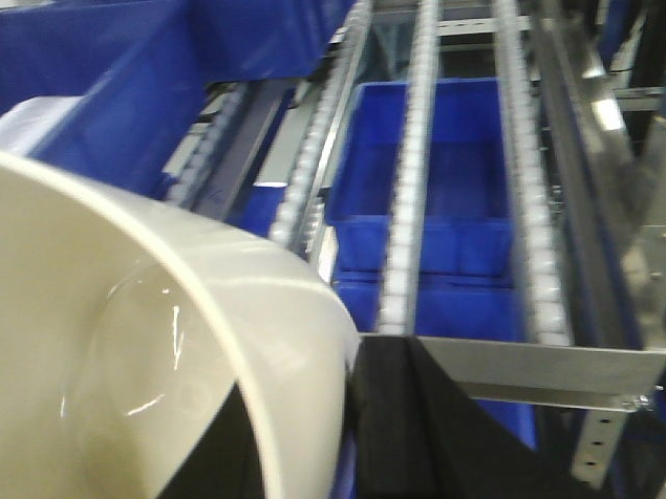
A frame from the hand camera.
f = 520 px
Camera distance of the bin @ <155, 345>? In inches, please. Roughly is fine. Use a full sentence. From where the picture was taken, the bin @ <155, 345> is about 6in away.
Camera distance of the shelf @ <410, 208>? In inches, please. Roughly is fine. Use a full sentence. From where the picture was taken, the shelf @ <410, 208> is about 24in away.
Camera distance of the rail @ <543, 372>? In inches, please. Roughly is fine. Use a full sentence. From where the picture was taken, the rail @ <543, 372> is about 19in away.
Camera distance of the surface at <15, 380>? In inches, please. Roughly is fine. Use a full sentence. From where the picture was taken, the surface at <15, 380> is about 6in away.
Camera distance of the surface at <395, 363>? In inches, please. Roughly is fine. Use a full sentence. From where the picture was taken, the surface at <395, 363> is about 4in away.
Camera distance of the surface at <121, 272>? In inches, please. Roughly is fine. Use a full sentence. From where the picture was taken, the surface at <121, 272> is about 6in away.
